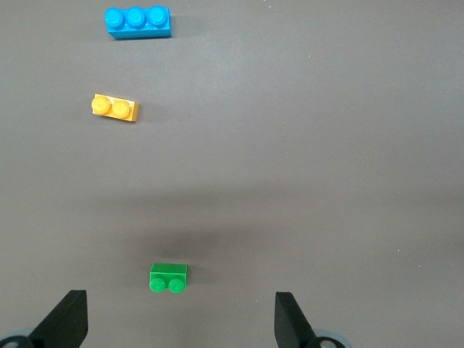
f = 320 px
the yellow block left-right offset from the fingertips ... left: 131 mm
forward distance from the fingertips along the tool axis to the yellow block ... 333 mm
